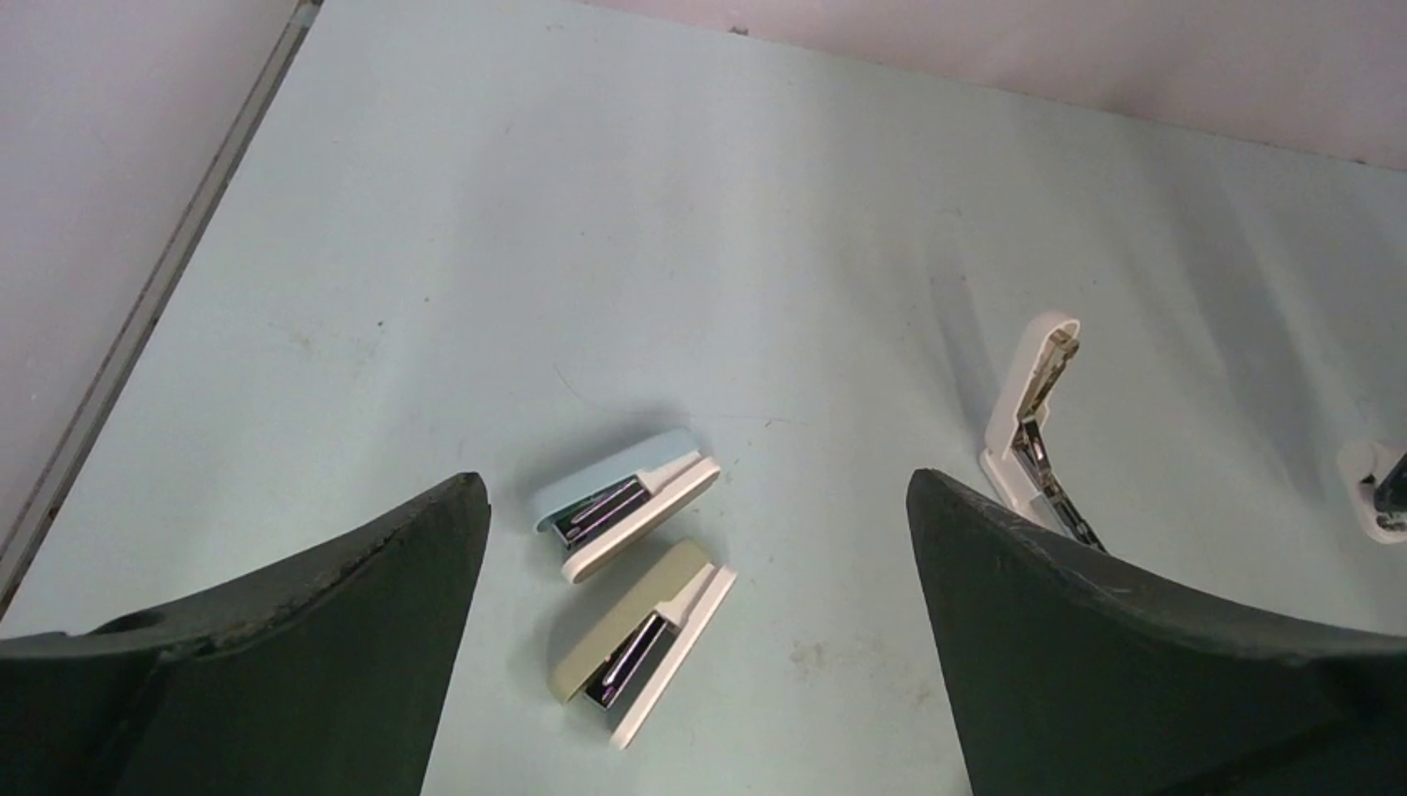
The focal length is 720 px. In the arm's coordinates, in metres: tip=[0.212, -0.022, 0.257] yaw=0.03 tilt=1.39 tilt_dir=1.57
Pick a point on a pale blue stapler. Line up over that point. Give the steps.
Pale blue stapler: pixel (628, 503)
Going straight down, the gripper lands at: (622, 662)
Error right in the picture ~ -0.001 m
Error up in the picture ~ 0.082 m
Picture right, in the arm's axes = (cos(yaw), sin(yaw)) = (cos(0.03), sin(0.03)) = (1.000, 0.030)
Picture up, in the arm's axes = (-sin(yaw), cos(yaw)) = (-0.030, 1.000)
Move = error right * picture right + error up * picture up = -0.001 * (1.000, 0.030) + 0.082 * (-0.030, 1.000) = (-0.003, 0.082) m
New position = tip + move = (0.212, -0.022) + (-0.003, 0.082) = (0.209, 0.060) m
Distance to move = sqrt((-0.003)**2 + 0.082**2) = 0.082 m
Lined up already (within 0.02 m)? 0.082 >= 0.02, so no
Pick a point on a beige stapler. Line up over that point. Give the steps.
Beige stapler: pixel (646, 644)
Going straight down, the gripper lands at: (622, 662)
Error right in the picture ~ 0.011 m
Error up in the picture ~ 0.010 m
Picture right, in the arm's axes = (cos(yaw), sin(yaw)) = (cos(0.03), sin(0.03)) = (1.000, 0.030)
Picture up, in the arm's axes = (-sin(yaw), cos(yaw)) = (-0.030, 1.000)
Move = error right * picture right + error up * picture up = 0.011 * (1.000, 0.030) + 0.010 * (-0.030, 1.000) = (0.011, 0.010) m
New position = tip + move = (0.212, -0.022) + (0.011, 0.010) = (0.223, -0.012) m
Distance to move = sqrt(0.011**2 + 0.010**2) = 0.015 m
Lined up already (within 0.02 m)? 0.015 < 0.02, so yes
